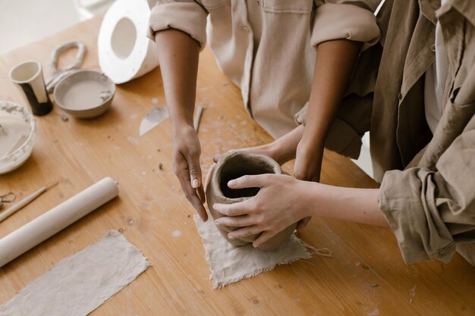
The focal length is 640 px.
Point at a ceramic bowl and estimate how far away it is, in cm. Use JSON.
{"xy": [85, 94], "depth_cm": 144.9}
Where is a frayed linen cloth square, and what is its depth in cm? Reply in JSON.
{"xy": [246, 255], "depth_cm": 115.7}
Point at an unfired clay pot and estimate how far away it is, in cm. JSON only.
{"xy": [240, 195], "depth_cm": 113.0}
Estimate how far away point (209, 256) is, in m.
1.16
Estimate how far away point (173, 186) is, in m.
1.28
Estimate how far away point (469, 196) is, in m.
0.90
